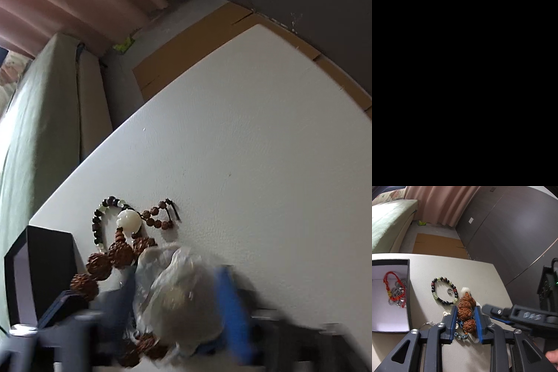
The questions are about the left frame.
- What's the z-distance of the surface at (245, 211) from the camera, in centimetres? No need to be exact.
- Maybe 14 centimetres.
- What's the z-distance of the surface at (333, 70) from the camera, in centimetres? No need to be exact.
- Maybe 54 centimetres.
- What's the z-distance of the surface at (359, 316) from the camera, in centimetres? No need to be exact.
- Maybe 8 centimetres.
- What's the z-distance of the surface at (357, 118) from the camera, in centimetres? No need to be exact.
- Maybe 11 centimetres.
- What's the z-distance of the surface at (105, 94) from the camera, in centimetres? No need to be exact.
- Maybe 120 centimetres.
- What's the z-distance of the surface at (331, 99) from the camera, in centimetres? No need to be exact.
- Maybe 12 centimetres.
